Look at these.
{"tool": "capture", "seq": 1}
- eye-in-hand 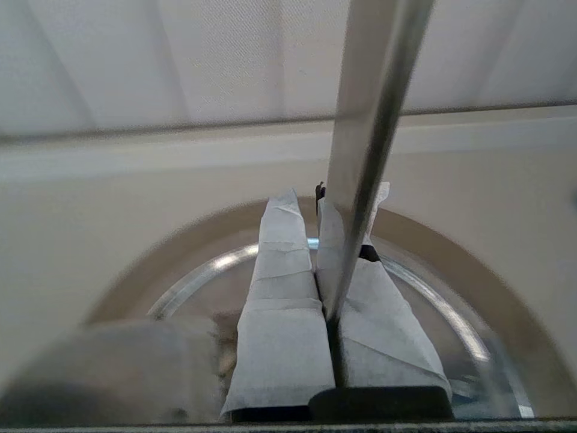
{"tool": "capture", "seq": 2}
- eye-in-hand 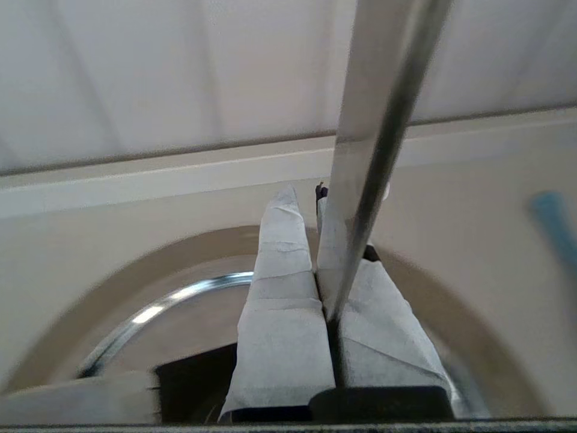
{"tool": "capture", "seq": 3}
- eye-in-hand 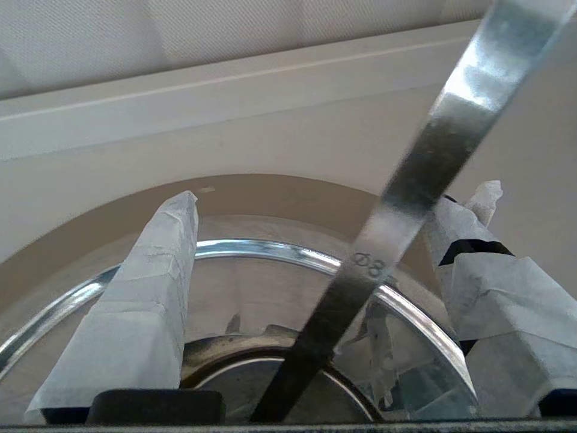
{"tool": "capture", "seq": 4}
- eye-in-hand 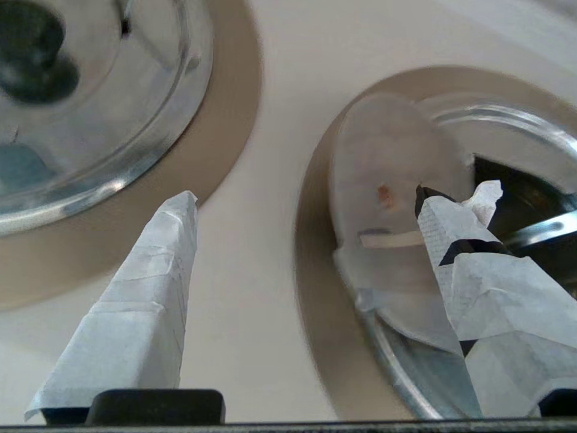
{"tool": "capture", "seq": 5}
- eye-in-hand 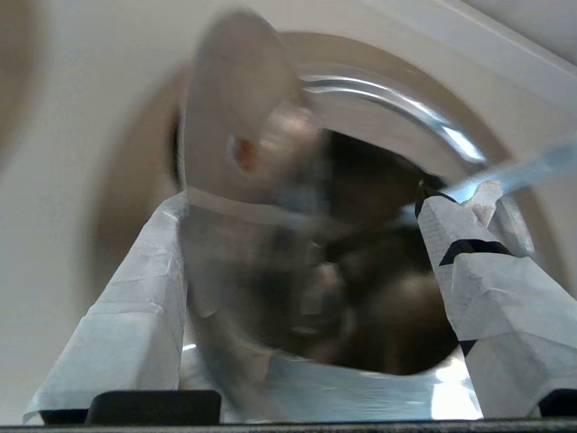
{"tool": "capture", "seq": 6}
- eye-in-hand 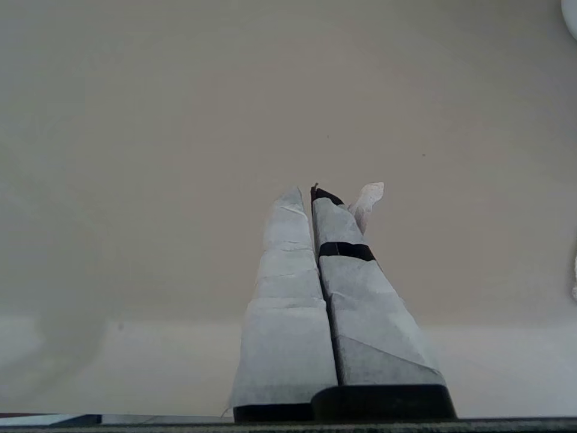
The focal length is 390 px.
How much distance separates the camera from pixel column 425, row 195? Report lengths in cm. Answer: roughly 25.4 centimetres
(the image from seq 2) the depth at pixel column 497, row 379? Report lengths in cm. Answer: roughly 22.6 centimetres
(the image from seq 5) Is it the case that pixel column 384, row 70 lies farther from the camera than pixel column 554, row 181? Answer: no
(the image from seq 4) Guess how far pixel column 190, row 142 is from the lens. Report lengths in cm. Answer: roughly 22.2 centimetres
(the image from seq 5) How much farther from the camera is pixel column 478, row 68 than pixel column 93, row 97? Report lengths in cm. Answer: roughly 12.9 centimetres
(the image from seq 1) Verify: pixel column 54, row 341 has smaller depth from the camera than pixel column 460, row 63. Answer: yes
